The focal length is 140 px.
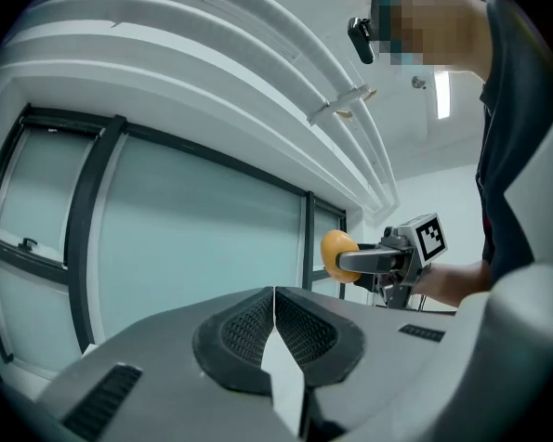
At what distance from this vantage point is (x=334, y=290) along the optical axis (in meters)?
1.85

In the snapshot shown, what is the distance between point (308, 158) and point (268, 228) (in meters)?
0.69

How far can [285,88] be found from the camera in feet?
1.98

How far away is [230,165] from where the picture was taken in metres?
0.99

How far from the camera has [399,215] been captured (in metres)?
2.27

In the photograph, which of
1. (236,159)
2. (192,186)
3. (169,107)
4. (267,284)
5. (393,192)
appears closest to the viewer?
(169,107)

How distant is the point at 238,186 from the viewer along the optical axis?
1.05 metres

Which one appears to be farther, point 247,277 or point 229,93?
point 247,277

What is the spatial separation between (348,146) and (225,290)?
58.30 inches

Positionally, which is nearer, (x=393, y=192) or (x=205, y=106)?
(x=205, y=106)

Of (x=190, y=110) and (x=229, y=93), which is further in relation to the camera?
(x=229, y=93)

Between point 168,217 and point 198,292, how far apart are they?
1.670 feet

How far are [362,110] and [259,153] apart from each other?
753 mm

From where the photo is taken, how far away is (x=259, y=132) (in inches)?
31.02

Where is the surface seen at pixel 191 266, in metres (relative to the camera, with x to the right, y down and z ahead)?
(-0.533, 0.288, 0.786)

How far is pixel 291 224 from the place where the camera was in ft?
4.59

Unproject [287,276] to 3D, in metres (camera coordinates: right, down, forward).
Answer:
(0.109, 0.537, 1.308)

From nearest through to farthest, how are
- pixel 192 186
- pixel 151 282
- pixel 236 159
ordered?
pixel 151 282, pixel 192 186, pixel 236 159

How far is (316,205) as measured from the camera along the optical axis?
5.242 feet

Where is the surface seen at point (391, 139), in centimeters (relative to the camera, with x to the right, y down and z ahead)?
(228.5, -159.6, 208.4)

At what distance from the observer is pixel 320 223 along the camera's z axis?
5.610ft

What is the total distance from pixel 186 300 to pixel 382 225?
3242 millimetres

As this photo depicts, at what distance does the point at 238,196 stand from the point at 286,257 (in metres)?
0.72
